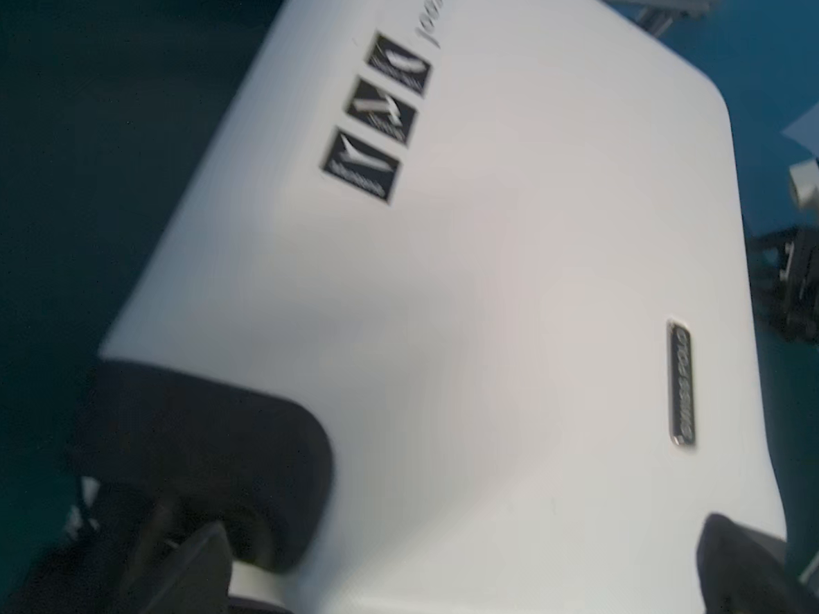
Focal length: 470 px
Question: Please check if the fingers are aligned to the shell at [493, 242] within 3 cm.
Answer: yes

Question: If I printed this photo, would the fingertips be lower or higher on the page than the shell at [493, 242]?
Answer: In the photo, the fingertips appear lower than the shell at [493, 242].

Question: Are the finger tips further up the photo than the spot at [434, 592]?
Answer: Yes.

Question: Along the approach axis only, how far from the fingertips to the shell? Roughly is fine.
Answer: 12 cm from the fingertips.

